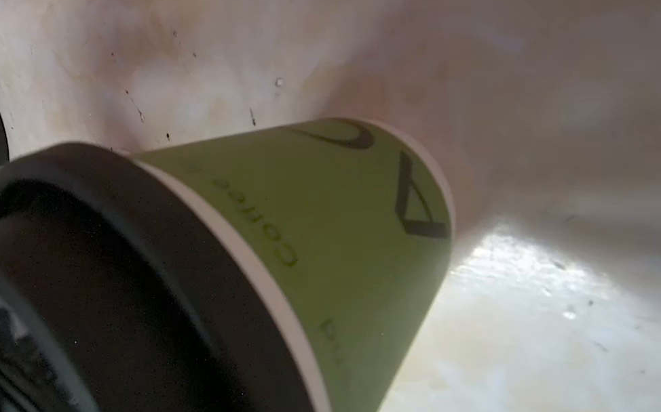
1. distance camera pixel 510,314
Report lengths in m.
Depth: 0.154 metres.
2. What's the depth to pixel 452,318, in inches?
6.4 inches, roughly.
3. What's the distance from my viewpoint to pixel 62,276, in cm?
5.2 centimetres or so.
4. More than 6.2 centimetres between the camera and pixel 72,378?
No
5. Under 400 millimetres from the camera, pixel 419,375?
Yes
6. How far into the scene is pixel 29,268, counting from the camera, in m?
Somewhere near 0.052 metres.
